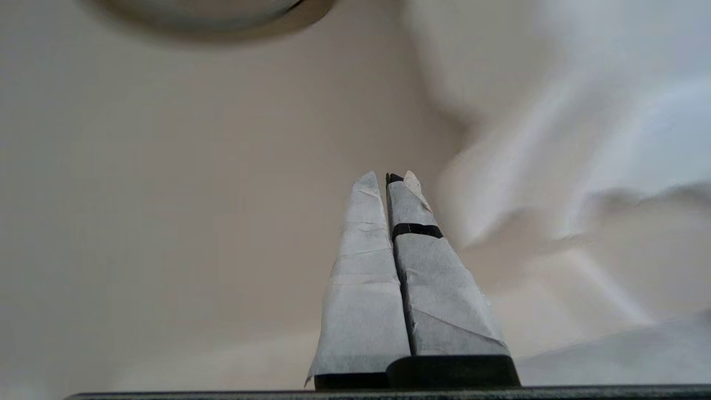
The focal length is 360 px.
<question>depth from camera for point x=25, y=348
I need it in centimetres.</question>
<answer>It's roughly 24.9 cm from the lens.</answer>
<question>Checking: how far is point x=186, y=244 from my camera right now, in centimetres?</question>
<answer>Estimated at 28.5 cm.</answer>
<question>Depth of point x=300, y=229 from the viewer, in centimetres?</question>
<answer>Estimated at 30.4 cm.</answer>
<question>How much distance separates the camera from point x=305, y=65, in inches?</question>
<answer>Estimated at 15.3 in.</answer>
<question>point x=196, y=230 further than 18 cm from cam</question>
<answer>yes</answer>
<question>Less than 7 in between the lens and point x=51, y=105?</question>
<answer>no</answer>
